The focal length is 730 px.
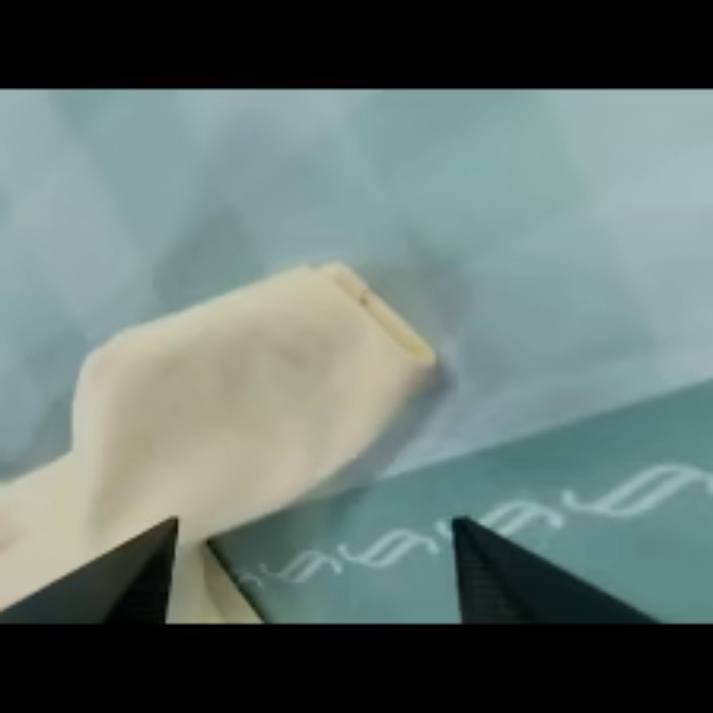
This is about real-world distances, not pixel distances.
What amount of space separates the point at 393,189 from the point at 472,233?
0.022 m

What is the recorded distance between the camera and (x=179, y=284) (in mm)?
224

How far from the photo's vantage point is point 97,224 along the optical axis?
0.233 m

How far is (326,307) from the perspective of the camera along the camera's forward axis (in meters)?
0.185

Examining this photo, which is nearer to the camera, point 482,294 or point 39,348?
point 482,294

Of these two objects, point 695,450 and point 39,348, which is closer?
point 695,450

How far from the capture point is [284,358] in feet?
0.627

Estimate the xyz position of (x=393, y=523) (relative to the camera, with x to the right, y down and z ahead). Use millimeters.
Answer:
(25, 38, 216)

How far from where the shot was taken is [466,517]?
0.647 ft

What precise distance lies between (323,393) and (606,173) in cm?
8.5

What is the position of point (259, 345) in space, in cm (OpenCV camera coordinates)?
(-1.3, -1.3, 19.1)

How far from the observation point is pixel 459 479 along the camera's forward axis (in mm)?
196

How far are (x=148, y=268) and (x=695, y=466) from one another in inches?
6.34

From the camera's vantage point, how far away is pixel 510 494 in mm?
190

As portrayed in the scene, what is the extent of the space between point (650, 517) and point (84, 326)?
18.9 centimetres

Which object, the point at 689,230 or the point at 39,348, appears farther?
the point at 39,348

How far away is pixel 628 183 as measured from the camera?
14.5 centimetres

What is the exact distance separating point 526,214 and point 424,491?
8.2 centimetres

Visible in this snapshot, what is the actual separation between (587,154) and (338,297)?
0.065m

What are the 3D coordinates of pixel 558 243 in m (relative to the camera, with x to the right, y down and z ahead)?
(0.053, -0.033, 0.157)

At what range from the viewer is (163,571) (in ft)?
0.593
